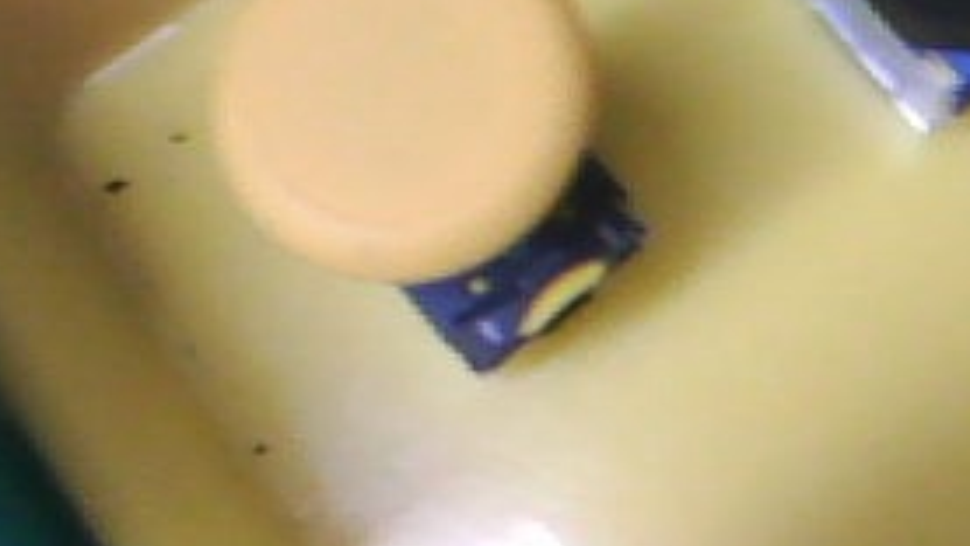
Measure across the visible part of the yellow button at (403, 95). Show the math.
Actual size ≈ 3.8 cm
Endpoints: (218, 149), (581, 45)
Apparent size = √((581 − 218)² + (149 − 45)²) = 378 px
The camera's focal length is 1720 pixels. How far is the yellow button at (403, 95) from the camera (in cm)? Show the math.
Distance = focal length × actual size ÷ apparent size = 1720 × 3.8 ÷ 378 = 17.3 cm
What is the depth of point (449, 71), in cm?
17.0
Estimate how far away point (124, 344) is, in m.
0.238
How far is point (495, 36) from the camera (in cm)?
17.1
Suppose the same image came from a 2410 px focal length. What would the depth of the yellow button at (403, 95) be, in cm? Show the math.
Distance = focal length × actual size ÷ apparent size = 2410 × 3.8 ÷ 378 = 24.2 cm
